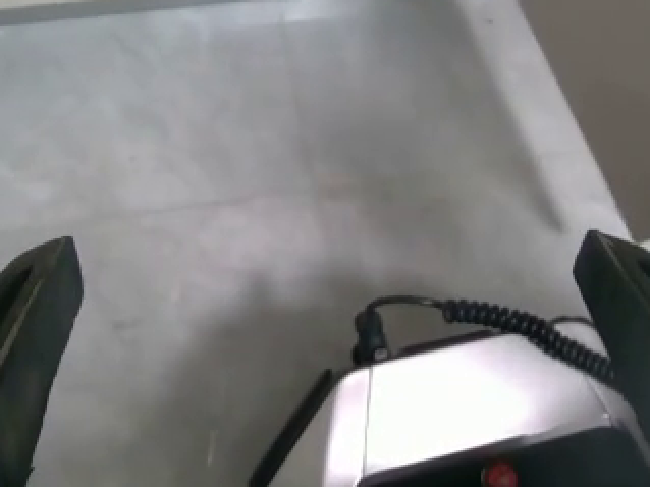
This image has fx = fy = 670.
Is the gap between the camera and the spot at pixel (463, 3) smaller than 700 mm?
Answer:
No
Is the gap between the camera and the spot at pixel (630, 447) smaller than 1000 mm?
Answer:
Yes
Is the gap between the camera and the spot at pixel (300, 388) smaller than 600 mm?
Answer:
No
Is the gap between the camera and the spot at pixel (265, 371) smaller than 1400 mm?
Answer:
Yes
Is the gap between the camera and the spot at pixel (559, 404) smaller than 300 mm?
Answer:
No
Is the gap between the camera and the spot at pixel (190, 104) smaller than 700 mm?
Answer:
No
